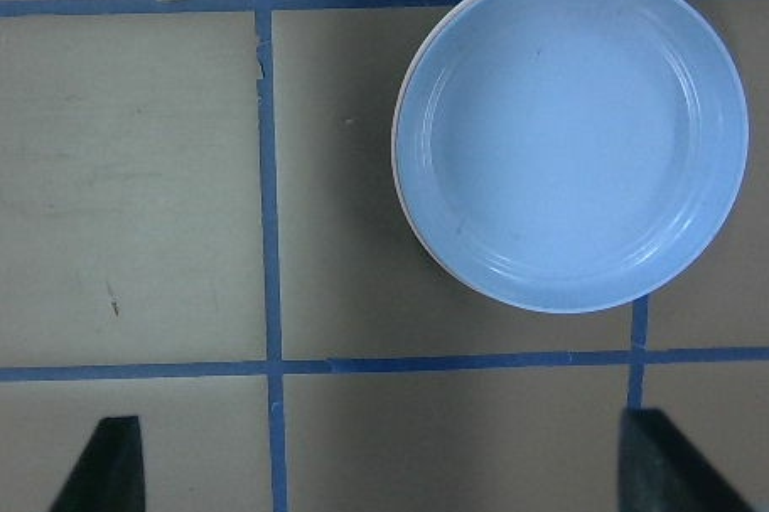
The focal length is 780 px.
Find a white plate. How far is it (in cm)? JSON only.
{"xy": [570, 125], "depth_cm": 48.5}
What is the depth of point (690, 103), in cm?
47.2
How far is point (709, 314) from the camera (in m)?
0.520
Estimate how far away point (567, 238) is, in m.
0.499
